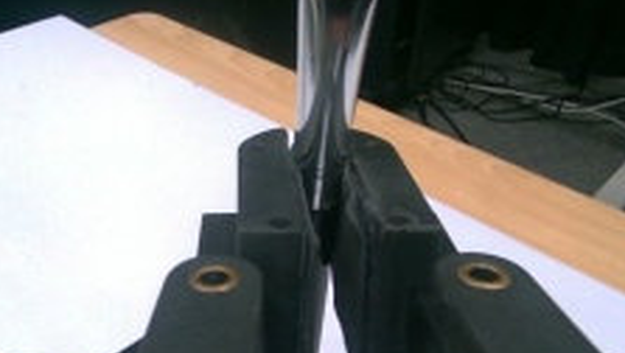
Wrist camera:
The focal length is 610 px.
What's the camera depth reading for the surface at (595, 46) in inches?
Approx. 74.2 in
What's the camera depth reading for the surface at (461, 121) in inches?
Approx. 69.3 in
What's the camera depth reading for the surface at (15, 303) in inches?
Approx. 11.4 in
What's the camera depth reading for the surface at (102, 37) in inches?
Approx. 21.2 in
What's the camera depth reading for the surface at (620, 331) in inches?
Approx. 12.1 in
